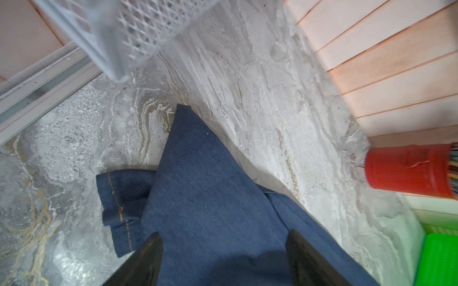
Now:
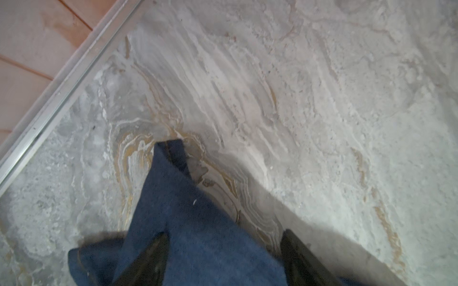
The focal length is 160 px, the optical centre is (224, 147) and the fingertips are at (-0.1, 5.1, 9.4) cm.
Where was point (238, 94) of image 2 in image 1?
[222, 87]
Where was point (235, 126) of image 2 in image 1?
[219, 105]
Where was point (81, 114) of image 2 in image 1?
[115, 77]
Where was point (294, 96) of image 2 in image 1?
[250, 95]
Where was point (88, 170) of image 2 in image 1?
[116, 118]
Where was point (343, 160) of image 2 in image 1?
[272, 133]
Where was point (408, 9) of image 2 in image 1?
[298, 67]
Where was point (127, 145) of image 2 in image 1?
[149, 105]
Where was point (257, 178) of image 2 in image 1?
[230, 138]
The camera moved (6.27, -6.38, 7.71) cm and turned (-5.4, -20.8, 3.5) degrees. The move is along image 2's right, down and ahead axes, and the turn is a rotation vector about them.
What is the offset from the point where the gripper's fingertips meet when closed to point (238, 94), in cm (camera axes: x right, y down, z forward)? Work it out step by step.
Match in image 1: (222, 87)
Lens distortion: small
Without the rotation = (222, 87) rotated by (5.4, 20.8, -3.5) degrees = (279, 63)
Shift in x = 279 − 238 = 41 px
Pixels from centre = 279 − 224 = 55 px
Depth = (focal length × move right − pixels from centre × move ahead) ÷ shift = (160 × 6.27 − 55 × 7.71) ÷ 41 = (1003.2 − 424.05) ÷ 41 = 579.15 ÷ 41 = 14.1 cm
Right of the camera ≈ 1.3 cm
Down from the camera ≈ -4.4 cm
From the fingertips = (right, down, depth) − fingertips = (1.3, -4.4, 14.1) − (-0.1, 5.1, 9.4) = (1.4, -9.5, 4.7) cm
Between the fingers? no
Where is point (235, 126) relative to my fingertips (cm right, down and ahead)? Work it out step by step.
Match in image 1: (219, 105)
Lens distortion: small
Without the rotation = (219, 105) rotated by (5.4, 20.8, -3.5) degrees = (277, 84)
Shift in x = 277 − 235 = 42 px
Pixels from centre = 277 − 224 = 53 px
Depth = (focal length × move right − pixels from centre × move ahead) ÷ shift = (160 × 6.27 − 53 × 7.71) ÷ 42 = (1003.2 − 408.63) ÷ 42 = 594.57 ÷ 42 = 14.2 cm
Right of the camera = (x − centre x) × depth ÷ focal length = (235 − 224) × 14.2 ÷ 160 = 1.0 cm
Down from the camera = (y − centre y) × depth ÷ focal length = (126 − 147) × 14.2 ÷ 160 = -1.9 cm
From the fingertips = (right, down, depth) − fingertips = (1.0, -1.9, 14.2) − (-0.1, 5.1, 9.4) = (1.1, -7.0, 4.8) cm
Between the fingers? no
